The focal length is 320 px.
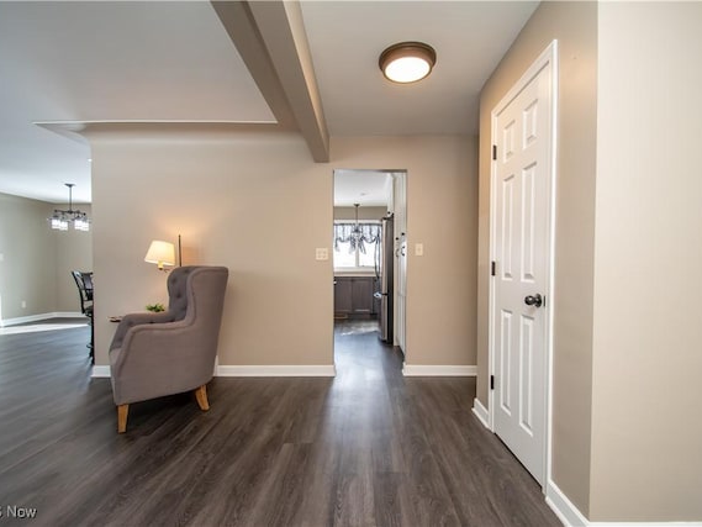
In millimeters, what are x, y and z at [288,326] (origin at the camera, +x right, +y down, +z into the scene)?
(-606, 613, 3149)

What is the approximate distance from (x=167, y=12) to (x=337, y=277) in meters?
5.12

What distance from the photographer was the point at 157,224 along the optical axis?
3.21 m

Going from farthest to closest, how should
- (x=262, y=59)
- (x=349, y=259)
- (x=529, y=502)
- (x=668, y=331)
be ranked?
(x=349, y=259)
(x=262, y=59)
(x=529, y=502)
(x=668, y=331)

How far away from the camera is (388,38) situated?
5.70 ft

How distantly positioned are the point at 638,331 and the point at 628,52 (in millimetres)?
1017

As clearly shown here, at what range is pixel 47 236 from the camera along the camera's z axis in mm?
6550

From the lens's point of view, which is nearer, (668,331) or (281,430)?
(668,331)

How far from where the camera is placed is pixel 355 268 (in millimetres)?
6934

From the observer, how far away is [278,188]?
315 cm

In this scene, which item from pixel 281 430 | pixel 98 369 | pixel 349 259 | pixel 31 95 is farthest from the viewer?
pixel 349 259

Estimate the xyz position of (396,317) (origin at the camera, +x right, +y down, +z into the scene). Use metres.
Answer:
(0.63, 0.74, 4.33)

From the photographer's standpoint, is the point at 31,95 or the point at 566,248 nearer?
the point at 566,248

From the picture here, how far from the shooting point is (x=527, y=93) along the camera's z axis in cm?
159

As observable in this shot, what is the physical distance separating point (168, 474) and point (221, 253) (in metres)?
1.93

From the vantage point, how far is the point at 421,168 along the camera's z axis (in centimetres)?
309

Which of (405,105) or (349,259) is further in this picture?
(349,259)

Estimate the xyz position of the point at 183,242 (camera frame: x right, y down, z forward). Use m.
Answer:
(-1.63, -0.21, 3.19)

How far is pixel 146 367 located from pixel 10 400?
147cm

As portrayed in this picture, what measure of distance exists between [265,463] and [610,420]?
161cm

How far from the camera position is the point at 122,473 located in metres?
1.69

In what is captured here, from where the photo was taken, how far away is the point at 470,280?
10.1 feet

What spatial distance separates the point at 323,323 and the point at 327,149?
1649mm
